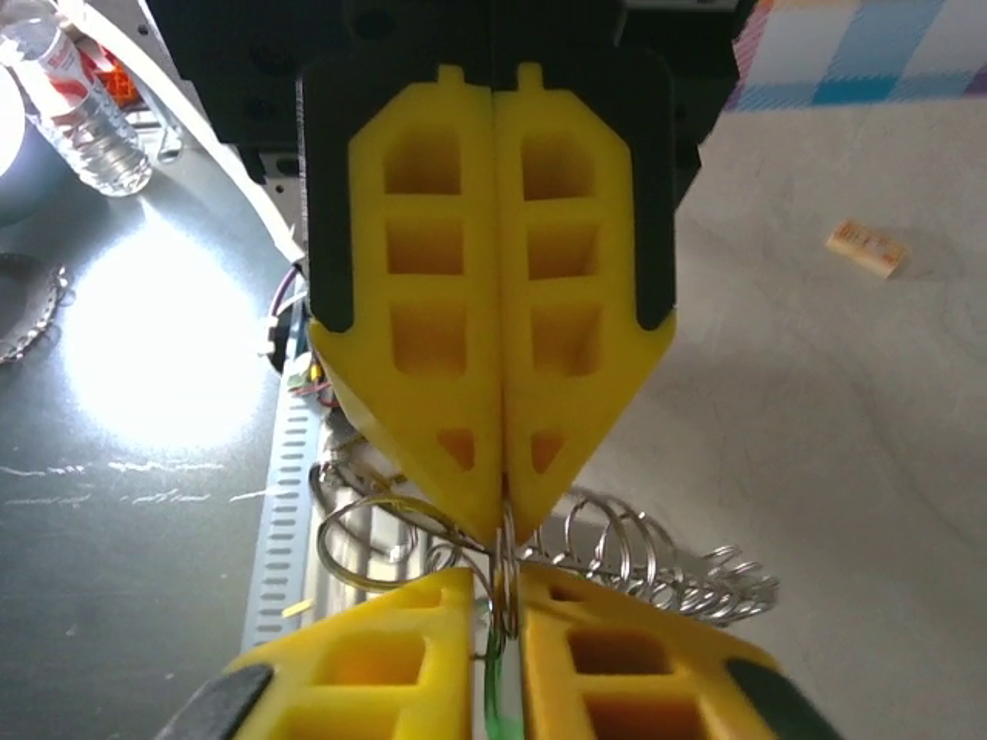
The width of the small wooden block is 1.4 inches.
End to end, the small wooden block spans about 2.4 inches.
